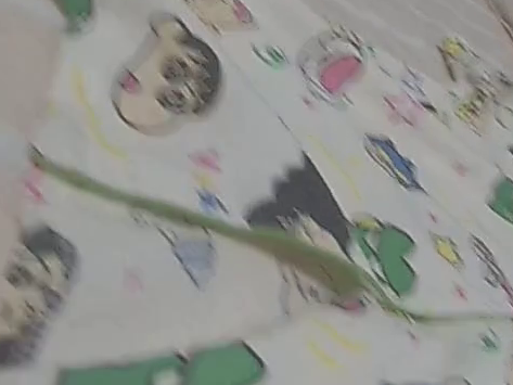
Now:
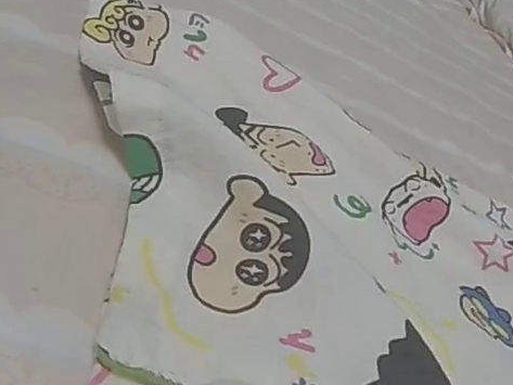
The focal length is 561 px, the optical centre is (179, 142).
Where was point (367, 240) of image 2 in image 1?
[280, 85]
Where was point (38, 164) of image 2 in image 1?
out of view
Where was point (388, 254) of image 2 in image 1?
[301, 99]
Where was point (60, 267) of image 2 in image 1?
out of view
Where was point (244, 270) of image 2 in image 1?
[164, 97]
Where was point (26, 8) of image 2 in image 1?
out of view
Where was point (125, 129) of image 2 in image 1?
out of view
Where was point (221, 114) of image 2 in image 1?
out of view
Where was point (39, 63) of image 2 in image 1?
out of view
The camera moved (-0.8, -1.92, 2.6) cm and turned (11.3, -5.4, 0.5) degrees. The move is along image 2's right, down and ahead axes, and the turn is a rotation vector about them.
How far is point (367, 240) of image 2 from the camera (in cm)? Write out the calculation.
In image 1: (280, 85)
Lens distortion: too large to triangulate
Estimated depth ≈ 24.7 cm
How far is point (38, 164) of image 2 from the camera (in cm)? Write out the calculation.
In image 1: out of view, so can't triangulate
Estimated depth ≈ 19.6 cm
